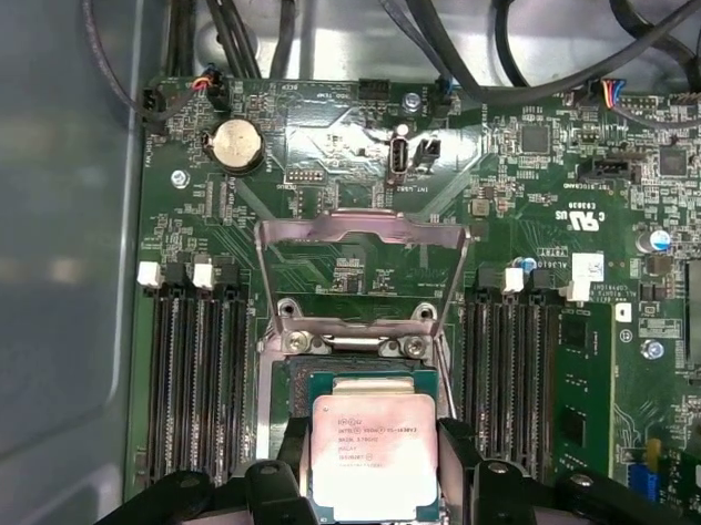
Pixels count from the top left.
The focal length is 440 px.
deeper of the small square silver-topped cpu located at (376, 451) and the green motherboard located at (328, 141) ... The green motherboard.
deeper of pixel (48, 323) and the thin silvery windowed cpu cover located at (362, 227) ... The thin silvery windowed cpu cover located at (362, 227).
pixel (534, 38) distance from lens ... 0.200 meters.
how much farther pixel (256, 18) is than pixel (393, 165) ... 0.030 meters.
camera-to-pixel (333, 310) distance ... 0.178 meters.
